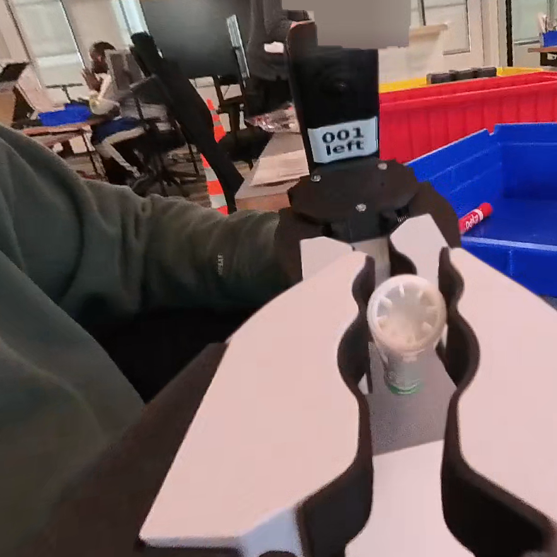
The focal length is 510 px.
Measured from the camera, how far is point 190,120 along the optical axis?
1.055 metres

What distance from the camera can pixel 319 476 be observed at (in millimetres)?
70

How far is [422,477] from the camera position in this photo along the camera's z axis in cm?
26.1

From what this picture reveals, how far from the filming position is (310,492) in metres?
0.068

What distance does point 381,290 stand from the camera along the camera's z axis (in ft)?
0.376

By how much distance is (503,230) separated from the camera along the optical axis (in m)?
0.556

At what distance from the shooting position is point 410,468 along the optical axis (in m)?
0.270

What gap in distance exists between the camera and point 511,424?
2.78 inches
